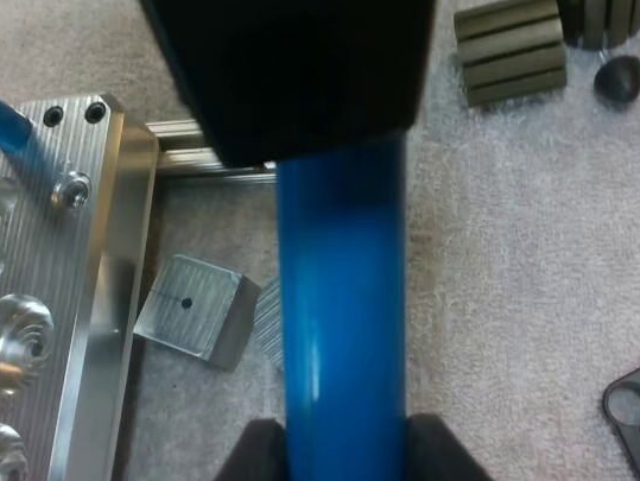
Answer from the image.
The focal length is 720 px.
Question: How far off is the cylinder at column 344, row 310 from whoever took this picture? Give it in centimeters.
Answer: approximately 8.3 cm

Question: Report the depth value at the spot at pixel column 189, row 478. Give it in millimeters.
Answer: approximately 315 mm

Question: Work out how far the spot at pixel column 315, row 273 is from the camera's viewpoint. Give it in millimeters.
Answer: approximately 82 mm

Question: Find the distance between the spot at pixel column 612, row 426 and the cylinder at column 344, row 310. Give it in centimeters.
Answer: approximately 22.0 cm

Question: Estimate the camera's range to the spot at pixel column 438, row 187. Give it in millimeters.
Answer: approximately 319 mm

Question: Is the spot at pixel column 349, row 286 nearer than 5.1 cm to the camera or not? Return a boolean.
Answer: false

